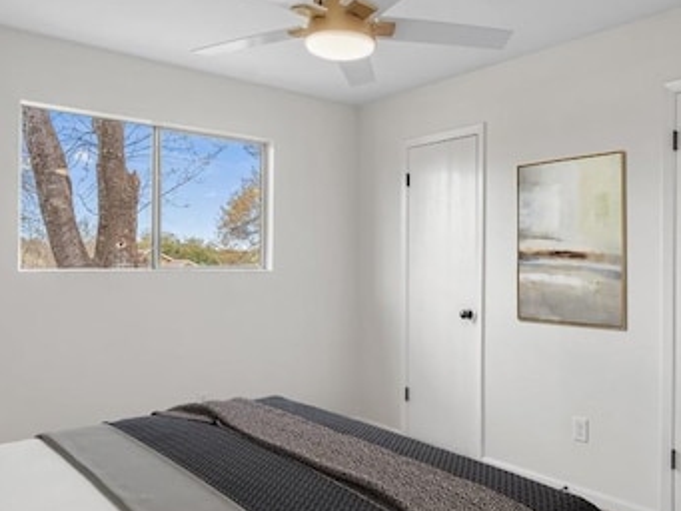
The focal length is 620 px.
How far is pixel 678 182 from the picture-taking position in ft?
9.88

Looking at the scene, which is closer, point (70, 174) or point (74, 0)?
point (74, 0)

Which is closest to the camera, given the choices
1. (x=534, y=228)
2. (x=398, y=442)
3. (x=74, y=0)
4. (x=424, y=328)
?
(x=398, y=442)

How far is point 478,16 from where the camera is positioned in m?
3.12

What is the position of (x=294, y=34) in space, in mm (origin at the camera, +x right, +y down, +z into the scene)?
(-159, -794, 2263)

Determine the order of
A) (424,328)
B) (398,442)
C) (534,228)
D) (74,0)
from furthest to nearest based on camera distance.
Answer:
(424,328) > (534,228) > (74,0) > (398,442)

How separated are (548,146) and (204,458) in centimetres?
258

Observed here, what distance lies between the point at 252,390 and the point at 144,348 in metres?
0.84

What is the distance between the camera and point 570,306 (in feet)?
11.4

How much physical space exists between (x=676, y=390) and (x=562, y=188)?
48.7 inches

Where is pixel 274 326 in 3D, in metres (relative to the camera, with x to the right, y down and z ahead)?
(-0.46, 0.51, 4.54)

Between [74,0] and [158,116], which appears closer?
[74,0]

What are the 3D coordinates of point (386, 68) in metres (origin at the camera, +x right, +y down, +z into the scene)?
(0.31, -1.21, 4.03)

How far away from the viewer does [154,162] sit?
4120 mm

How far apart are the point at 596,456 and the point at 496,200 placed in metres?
1.61

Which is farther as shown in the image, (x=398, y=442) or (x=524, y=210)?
(x=524, y=210)

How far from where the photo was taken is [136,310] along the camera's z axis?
13.0 ft

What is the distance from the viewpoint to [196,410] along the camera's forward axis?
9.39 feet

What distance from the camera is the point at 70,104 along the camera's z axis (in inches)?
147

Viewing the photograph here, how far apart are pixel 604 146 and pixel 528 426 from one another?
170 cm

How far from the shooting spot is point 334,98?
480 cm

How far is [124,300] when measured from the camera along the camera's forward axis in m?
3.91

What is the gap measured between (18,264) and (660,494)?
365 cm
